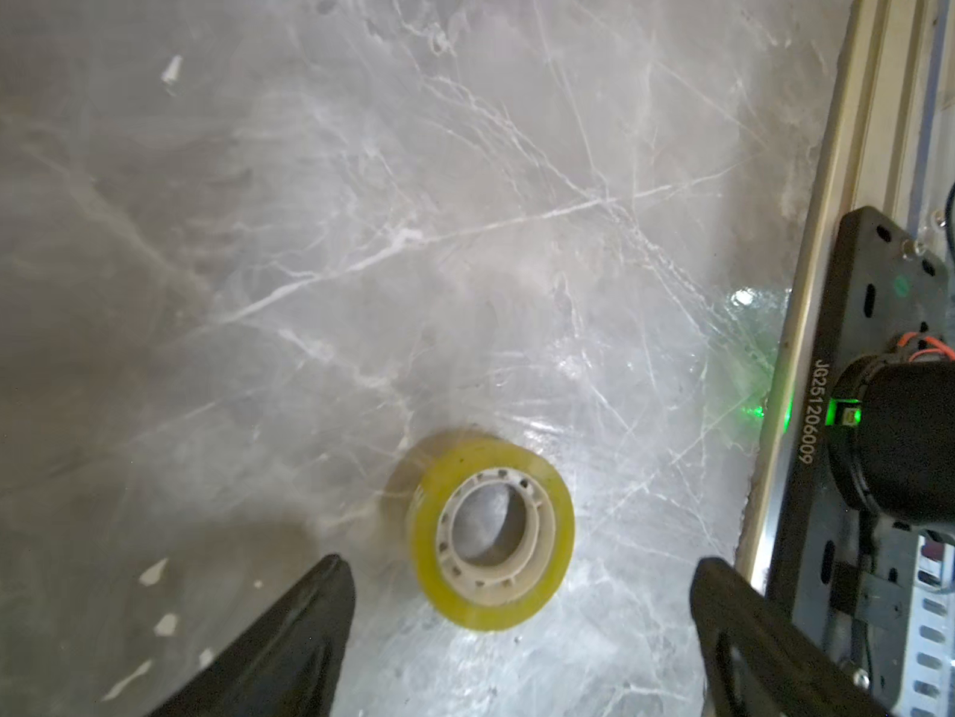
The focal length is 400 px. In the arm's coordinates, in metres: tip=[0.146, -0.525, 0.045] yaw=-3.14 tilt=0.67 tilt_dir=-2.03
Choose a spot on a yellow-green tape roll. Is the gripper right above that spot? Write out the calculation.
Yellow-green tape roll: pixel (487, 596)
Where the gripper would land: (477, 531)
Gap right in the picture ≈ -0.001 m
Gap up in the picture ≈ -0.013 m
Picture right, in the arm's axes = (cos(yaw), sin(yaw)) = (cos(-3.14), sin(-3.14)) = (-1.000, -0.002)
Picture up, in the arm's axes = (-sin(yaw), cos(yaw)) = (0.002, -1.000)
Move = gap right * picture right + gap up * picture up = -0.001 * (-1.000, -0.002) + (-0.013) * (0.002, -1.000) = (0.001, 0.013) m
New position = tip + move = (0.146, -0.525) + (0.001, 0.013) = (0.147, -0.512) m
Distance to move = sqrt(0.001^2 + 0.013^2) = 0.013 m
Lined up (within 0.02 m)? 0.013 < 0.02, so yes
